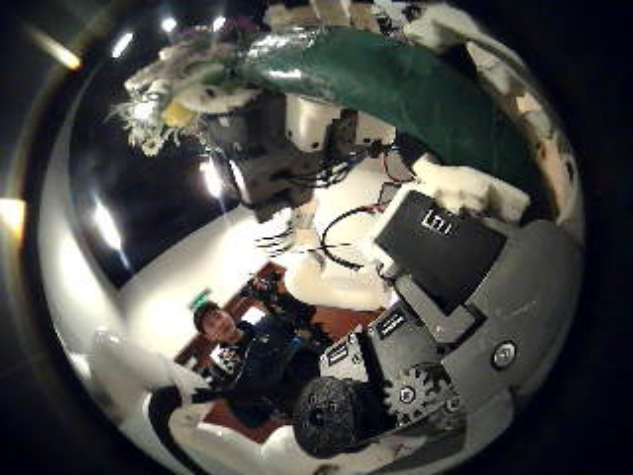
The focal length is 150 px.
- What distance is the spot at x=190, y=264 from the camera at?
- approximately 1.47 m
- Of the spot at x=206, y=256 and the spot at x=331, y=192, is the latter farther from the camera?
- yes
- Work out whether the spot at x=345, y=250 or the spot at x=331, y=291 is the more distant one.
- the spot at x=345, y=250
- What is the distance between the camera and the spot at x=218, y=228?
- approximately 1.98 m
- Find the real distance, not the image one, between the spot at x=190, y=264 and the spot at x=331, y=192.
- approximately 2.11 m
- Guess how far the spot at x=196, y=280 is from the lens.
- approximately 1.33 m
